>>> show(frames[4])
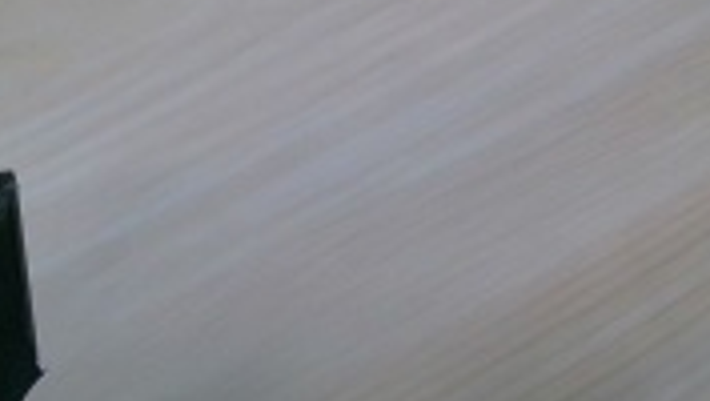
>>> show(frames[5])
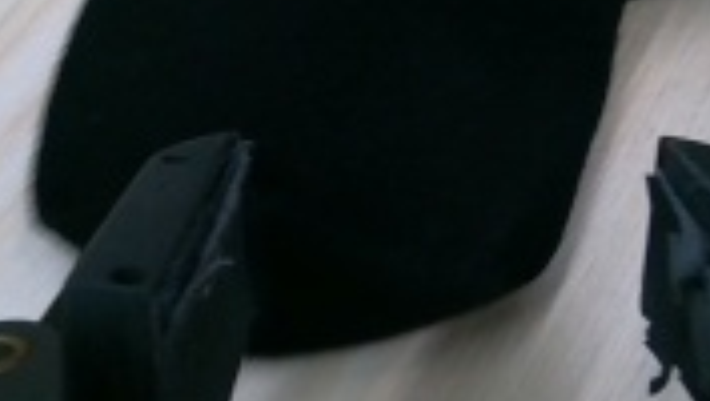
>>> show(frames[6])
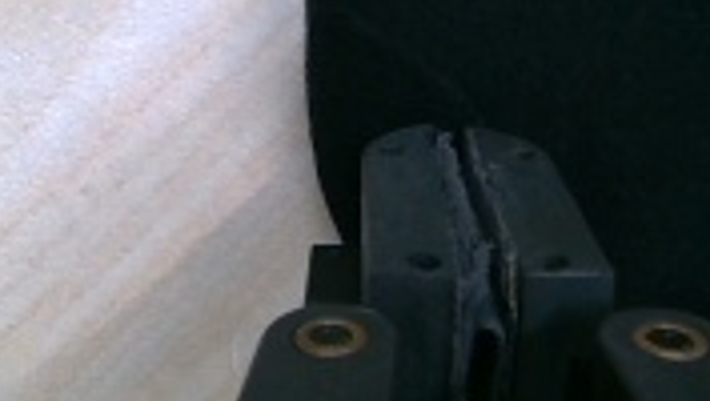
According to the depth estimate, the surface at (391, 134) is 9.8 cm from the camera.
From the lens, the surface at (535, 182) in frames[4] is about 14.3 cm away.
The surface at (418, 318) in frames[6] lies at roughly 7.6 cm from the camera.
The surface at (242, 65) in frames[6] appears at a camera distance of 11.9 cm.
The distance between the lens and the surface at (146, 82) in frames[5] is 13.7 cm.
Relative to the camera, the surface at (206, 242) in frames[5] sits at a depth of 8.3 cm.
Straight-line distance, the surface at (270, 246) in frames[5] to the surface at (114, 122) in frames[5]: 3.6 cm.
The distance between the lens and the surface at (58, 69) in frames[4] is 14.4 cm.
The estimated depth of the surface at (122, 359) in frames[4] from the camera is 12.6 cm.
